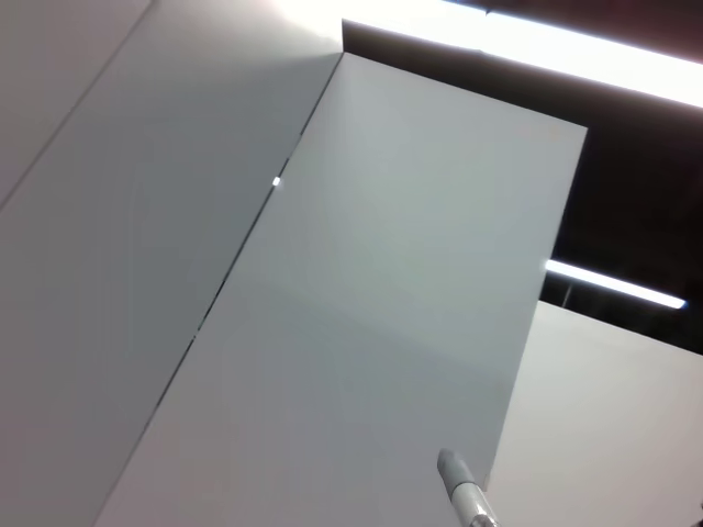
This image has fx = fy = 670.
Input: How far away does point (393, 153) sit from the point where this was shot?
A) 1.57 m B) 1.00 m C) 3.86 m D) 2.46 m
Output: B) 1.00 m
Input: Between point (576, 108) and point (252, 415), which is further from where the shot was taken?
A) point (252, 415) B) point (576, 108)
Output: B) point (576, 108)
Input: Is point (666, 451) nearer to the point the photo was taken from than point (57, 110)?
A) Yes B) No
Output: B) No
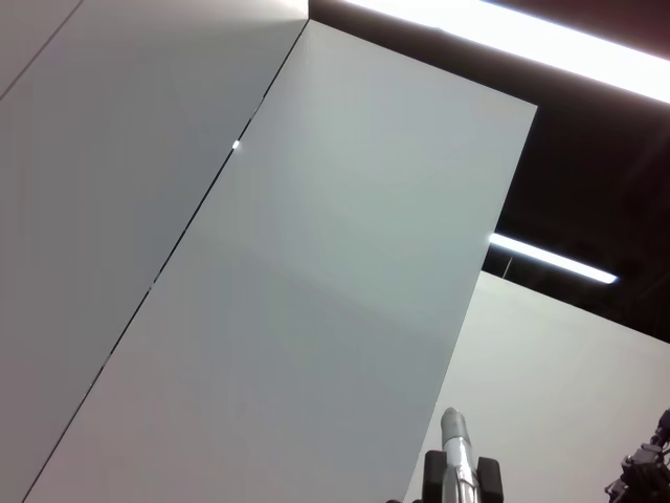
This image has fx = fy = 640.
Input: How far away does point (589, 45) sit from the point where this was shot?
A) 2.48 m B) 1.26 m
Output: A) 2.48 m
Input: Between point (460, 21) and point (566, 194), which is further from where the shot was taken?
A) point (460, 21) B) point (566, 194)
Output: B) point (566, 194)
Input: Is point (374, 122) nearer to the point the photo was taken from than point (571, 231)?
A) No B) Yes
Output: B) Yes
